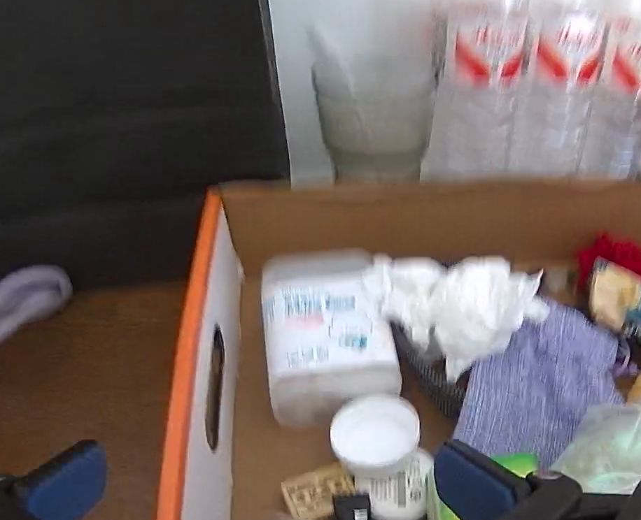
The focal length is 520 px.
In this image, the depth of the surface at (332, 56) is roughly 14.7 in.
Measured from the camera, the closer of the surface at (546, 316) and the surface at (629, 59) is the surface at (546, 316).
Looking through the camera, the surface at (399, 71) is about 14.6 in away.
